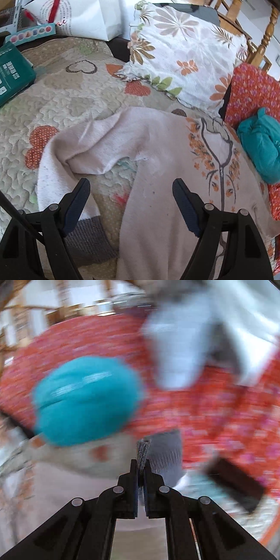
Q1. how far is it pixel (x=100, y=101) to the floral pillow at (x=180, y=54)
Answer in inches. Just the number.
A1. 12.8

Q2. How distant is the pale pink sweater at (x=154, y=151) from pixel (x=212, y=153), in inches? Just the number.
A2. 7.3

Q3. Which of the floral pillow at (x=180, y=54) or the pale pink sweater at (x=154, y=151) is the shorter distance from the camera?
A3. pale pink sweater

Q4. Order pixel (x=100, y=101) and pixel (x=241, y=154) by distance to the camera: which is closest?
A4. pixel (x=100, y=101)

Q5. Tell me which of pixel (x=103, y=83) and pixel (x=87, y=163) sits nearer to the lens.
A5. pixel (x=87, y=163)

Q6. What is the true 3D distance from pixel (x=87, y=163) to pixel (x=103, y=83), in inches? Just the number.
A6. 10.2

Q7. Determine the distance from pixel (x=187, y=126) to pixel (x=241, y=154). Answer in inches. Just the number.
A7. 11.4

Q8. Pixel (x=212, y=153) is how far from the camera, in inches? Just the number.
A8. 13.4

